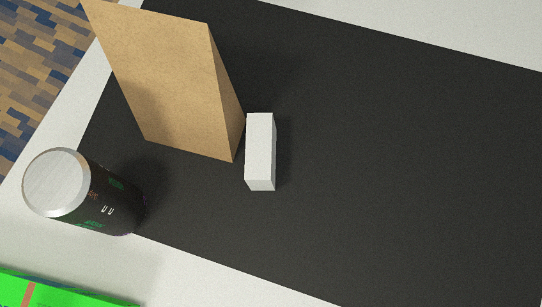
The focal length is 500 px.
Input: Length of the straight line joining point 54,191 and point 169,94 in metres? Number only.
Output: 0.12
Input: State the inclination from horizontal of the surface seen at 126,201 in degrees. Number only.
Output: 90
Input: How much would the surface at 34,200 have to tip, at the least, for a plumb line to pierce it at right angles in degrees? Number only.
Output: 0
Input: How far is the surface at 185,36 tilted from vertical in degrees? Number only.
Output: 14
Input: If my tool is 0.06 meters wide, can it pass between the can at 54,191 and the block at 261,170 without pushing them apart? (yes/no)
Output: Yes.
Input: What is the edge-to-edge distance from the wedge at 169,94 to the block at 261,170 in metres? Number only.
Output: 0.01
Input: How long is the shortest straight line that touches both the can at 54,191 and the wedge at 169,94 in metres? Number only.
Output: 0.05
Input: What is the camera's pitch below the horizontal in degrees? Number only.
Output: 74
